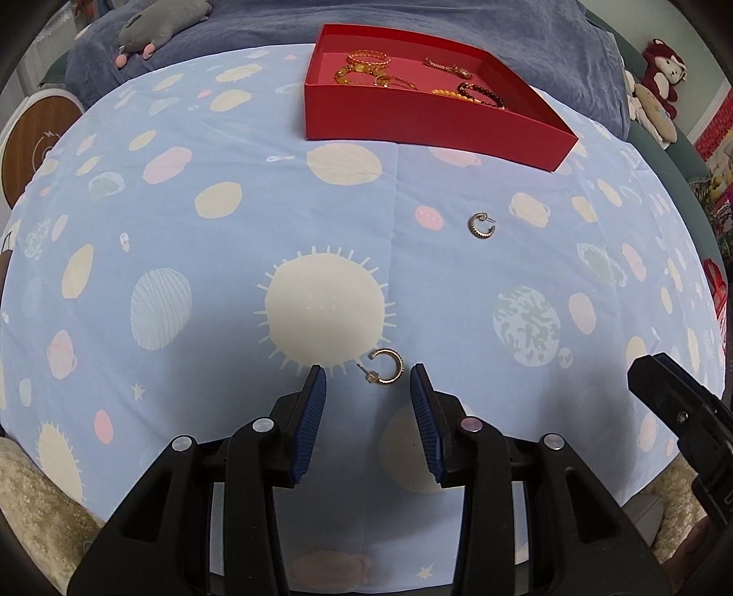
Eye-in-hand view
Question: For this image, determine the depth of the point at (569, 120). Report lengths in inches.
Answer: 12.1

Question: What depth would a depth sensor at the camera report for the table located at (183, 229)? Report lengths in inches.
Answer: 5.7

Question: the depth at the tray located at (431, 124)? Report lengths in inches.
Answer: 7.0

